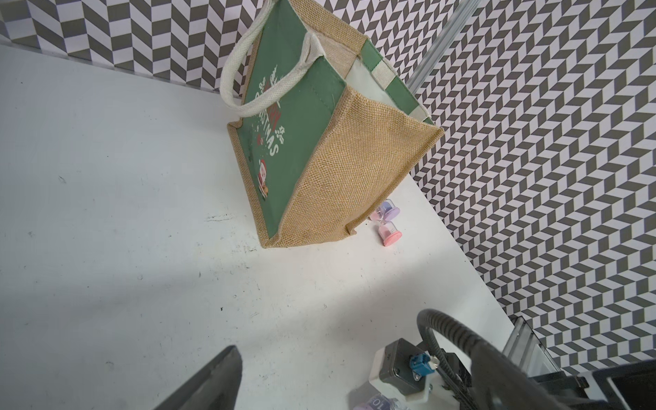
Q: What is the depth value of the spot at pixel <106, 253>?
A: 0.247 m
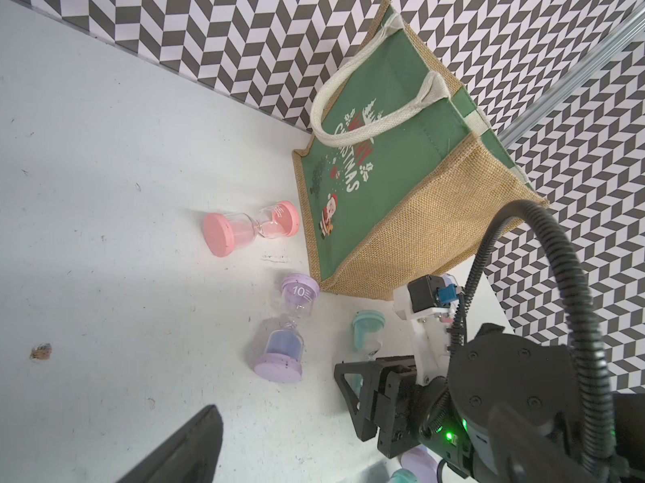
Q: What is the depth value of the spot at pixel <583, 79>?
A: 0.611 m
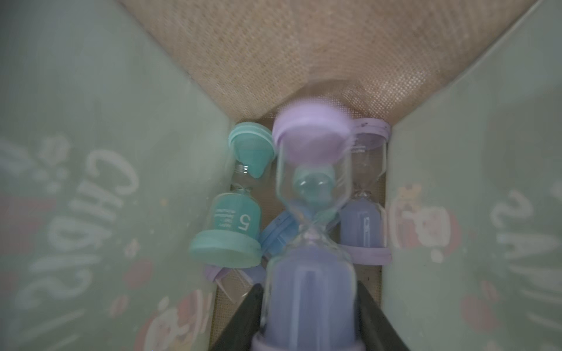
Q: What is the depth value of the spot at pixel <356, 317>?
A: 0.071 m
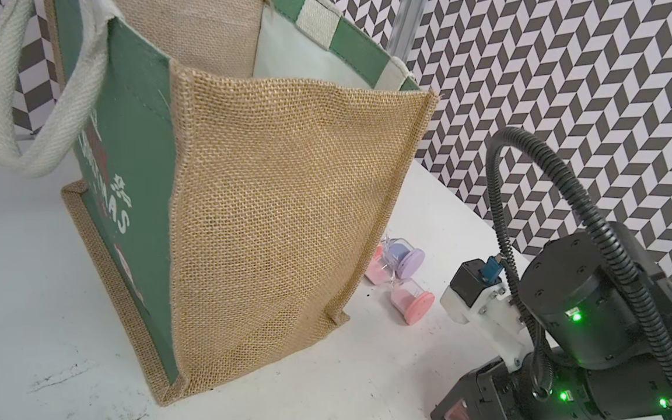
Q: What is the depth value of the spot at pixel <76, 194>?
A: 0.413 m
